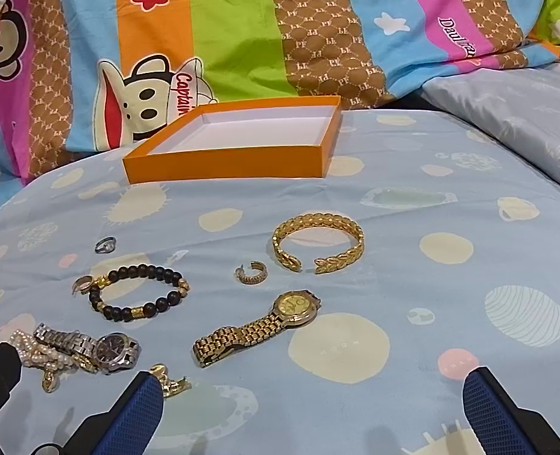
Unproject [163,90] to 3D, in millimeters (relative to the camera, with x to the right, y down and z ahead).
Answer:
(-195, -230, 574)

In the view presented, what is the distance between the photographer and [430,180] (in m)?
0.304

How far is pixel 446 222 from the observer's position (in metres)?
0.246

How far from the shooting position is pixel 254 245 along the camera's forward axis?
254mm

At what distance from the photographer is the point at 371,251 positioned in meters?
0.231

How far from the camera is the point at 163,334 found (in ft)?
0.642

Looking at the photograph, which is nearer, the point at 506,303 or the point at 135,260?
the point at 506,303

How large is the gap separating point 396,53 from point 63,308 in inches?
23.47

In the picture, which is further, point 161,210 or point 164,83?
point 164,83

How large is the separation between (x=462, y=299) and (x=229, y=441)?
0.140 meters

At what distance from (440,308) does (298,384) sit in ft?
0.281

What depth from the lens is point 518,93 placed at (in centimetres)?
43.8

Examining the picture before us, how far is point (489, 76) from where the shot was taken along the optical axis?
0.508 meters

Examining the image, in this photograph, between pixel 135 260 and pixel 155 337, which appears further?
pixel 135 260

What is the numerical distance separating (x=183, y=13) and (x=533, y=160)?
0.587m

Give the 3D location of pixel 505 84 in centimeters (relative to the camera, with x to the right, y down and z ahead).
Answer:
(33.9, -23.5, 47.3)

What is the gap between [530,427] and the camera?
6.4 centimetres

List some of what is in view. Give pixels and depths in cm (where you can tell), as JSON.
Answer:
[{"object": "small gold hoop", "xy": [249, 274]}, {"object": "gold watch", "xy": [260, 327], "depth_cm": 18.8}, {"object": "orange box", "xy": [226, 163], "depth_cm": 33.5}, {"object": "gold cuff bracelet", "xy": [318, 244]}]
